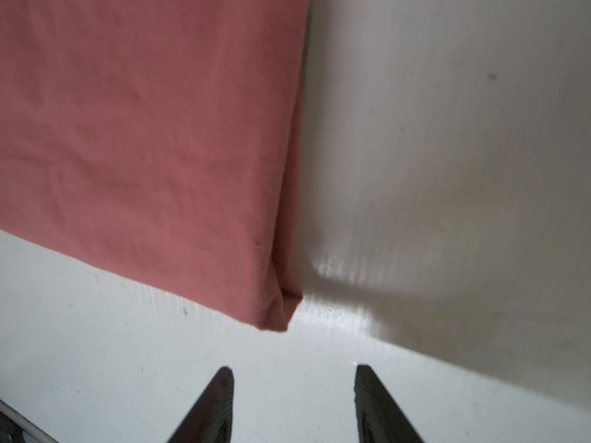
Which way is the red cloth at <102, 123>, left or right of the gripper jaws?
left
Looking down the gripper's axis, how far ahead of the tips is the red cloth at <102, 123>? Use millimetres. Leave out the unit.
58
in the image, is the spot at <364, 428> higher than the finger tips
no
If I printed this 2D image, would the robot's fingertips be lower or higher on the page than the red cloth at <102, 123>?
lower
